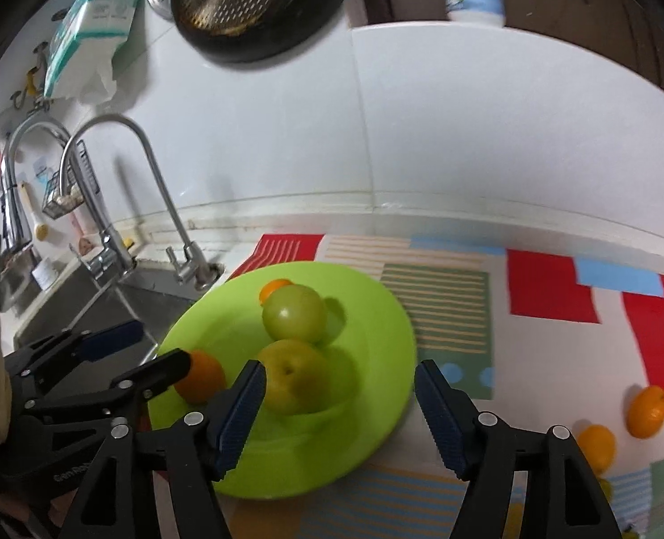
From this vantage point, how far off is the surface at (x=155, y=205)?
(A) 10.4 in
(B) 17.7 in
(B)
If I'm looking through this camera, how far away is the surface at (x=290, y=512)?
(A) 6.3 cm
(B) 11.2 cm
(B)
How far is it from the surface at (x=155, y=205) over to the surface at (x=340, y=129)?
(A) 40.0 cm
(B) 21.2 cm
(A)
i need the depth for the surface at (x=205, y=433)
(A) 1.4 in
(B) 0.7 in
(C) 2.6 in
(C)
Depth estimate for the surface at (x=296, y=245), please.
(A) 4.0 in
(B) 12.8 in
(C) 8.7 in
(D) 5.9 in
(B)
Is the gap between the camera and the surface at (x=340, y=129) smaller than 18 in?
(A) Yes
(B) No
(A)
